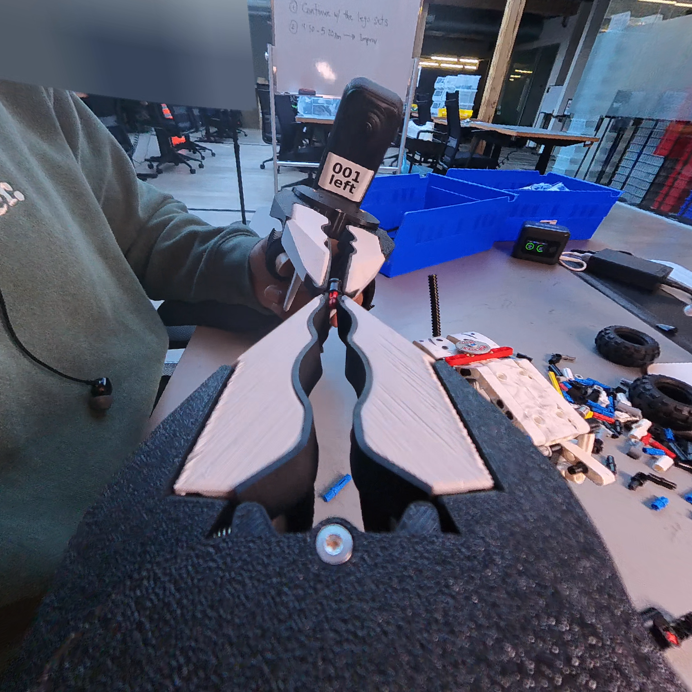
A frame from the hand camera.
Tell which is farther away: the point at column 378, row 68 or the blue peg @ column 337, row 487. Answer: Farther: the point at column 378, row 68
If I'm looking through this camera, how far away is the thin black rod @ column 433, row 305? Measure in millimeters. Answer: Somewhere near 272 millimeters.
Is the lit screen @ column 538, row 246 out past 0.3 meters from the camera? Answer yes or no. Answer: Yes.
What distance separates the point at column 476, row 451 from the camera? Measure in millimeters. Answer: Looks like 73 millimeters.
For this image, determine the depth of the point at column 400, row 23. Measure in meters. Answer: 1.930 meters, roughly.
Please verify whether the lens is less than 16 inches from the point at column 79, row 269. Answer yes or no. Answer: Yes.
